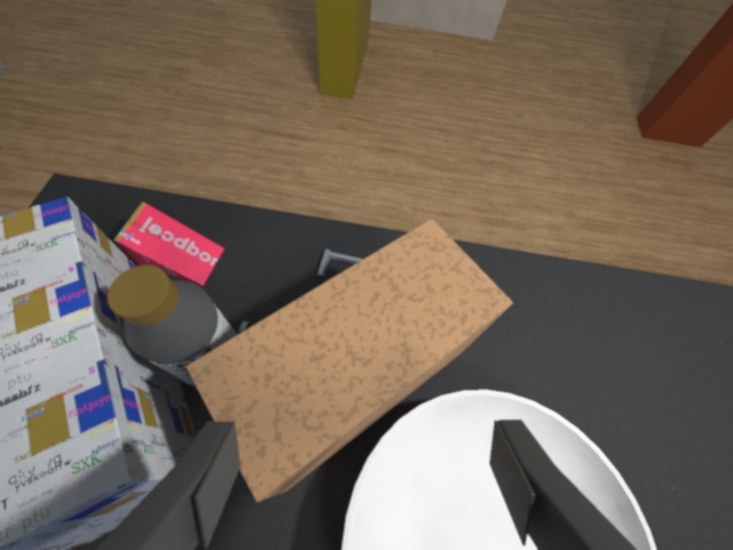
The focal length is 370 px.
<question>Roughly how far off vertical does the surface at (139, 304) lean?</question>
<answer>approximately 90 deg</answer>
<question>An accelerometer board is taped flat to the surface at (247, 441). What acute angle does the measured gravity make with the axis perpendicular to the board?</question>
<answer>approximately 0 deg</answer>
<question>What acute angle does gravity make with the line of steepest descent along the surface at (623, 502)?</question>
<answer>approximately 24 deg</answer>
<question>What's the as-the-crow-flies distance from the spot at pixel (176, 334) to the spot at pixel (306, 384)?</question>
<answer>approximately 82 millimeters</answer>
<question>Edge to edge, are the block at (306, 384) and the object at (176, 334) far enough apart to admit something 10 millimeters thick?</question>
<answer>yes</answer>
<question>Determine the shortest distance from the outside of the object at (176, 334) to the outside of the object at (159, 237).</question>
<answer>approximately 43 millimeters</answer>
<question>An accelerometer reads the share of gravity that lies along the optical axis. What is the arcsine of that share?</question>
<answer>approximately 62 deg</answer>
